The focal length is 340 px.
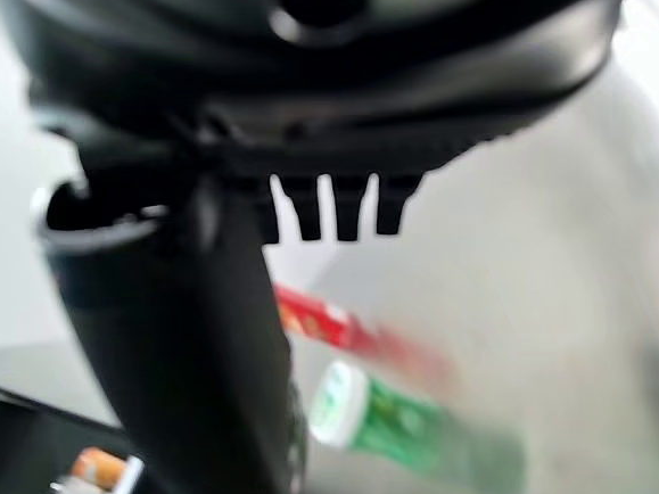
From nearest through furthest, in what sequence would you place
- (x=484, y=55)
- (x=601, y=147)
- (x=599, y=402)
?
(x=484, y=55), (x=599, y=402), (x=601, y=147)

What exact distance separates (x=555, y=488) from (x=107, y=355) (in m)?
0.176

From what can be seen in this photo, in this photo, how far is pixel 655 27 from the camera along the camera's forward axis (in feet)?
0.644

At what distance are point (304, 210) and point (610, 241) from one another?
15.1 cm

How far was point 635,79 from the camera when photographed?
0.196 metres

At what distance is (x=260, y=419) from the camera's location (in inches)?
2.78

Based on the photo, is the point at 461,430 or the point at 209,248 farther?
the point at 461,430

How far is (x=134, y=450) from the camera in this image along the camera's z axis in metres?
0.069

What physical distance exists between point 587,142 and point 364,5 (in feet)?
0.786

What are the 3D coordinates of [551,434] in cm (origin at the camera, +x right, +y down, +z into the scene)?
(10.1, 8.6, 15.3)

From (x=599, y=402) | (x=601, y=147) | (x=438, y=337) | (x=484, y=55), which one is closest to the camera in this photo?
(x=484, y=55)

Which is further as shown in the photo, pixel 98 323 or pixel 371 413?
pixel 371 413

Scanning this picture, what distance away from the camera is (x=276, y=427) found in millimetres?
75

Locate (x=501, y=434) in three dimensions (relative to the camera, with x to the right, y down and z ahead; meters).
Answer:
(0.093, 0.102, 0.183)

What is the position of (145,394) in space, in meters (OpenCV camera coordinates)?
(-0.032, 0.026, 0.061)

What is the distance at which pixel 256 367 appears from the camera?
0.226 feet

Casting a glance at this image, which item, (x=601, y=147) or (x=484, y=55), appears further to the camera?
(x=601, y=147)

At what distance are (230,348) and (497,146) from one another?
0.373 metres

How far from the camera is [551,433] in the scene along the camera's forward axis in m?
0.153

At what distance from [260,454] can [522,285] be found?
0.204 meters

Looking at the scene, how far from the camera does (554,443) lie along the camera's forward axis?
0.488 feet

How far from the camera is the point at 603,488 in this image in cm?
12.1

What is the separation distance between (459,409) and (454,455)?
29 millimetres
